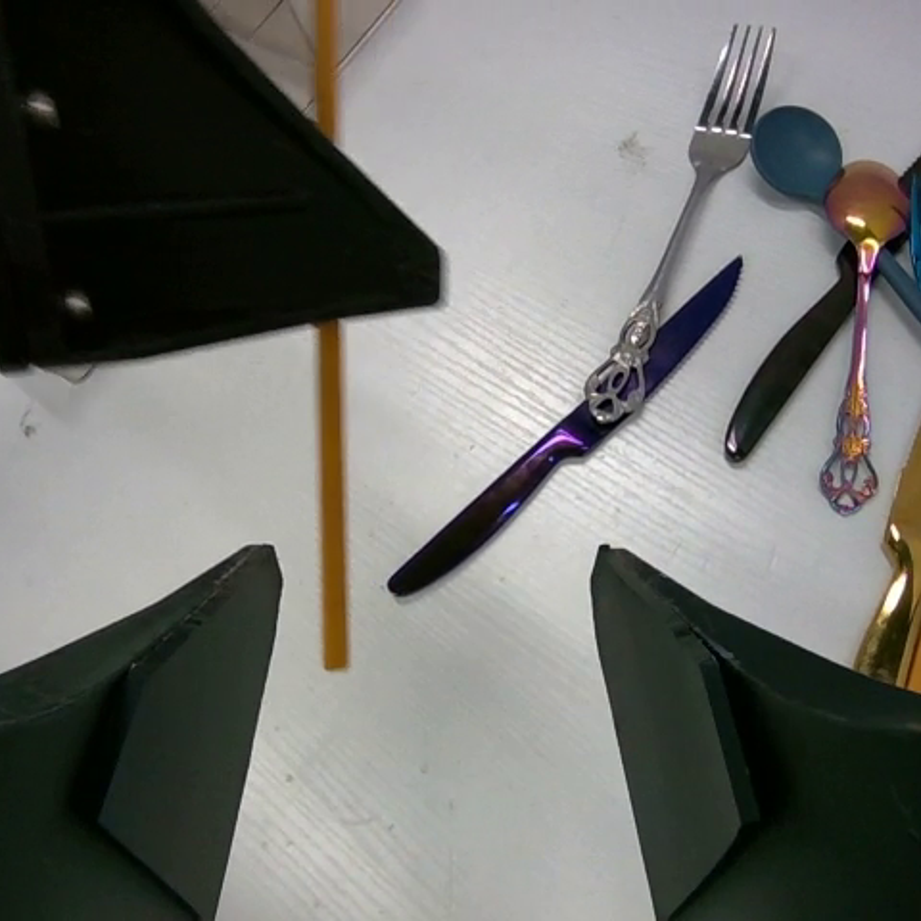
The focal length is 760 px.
Operator: Is the gripper to the left or right of the silver fork at column 687, row 212 in the image?
Robot: left
Operator: OK, so which way does the purple knife at column 563, row 438 need to be slid to line up with the gripper, left or right in this view?
Robot: left
Operator: Which direction on screen, down or up, brings the purple knife at column 563, row 438 to the silver fork at column 687, row 212?
Robot: up
